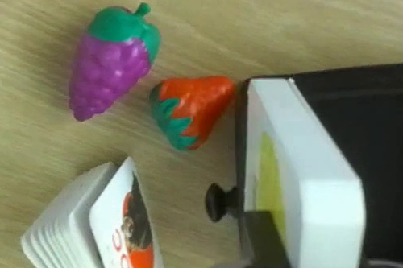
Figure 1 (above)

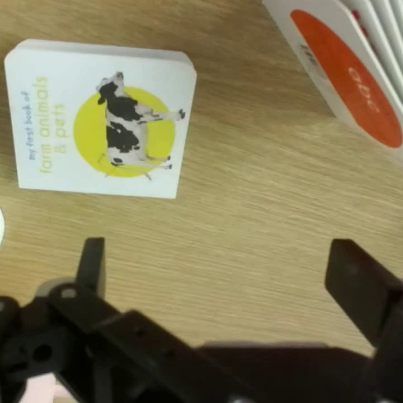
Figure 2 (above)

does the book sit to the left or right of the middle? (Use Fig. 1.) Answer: Right.
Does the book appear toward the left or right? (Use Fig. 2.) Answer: Left.
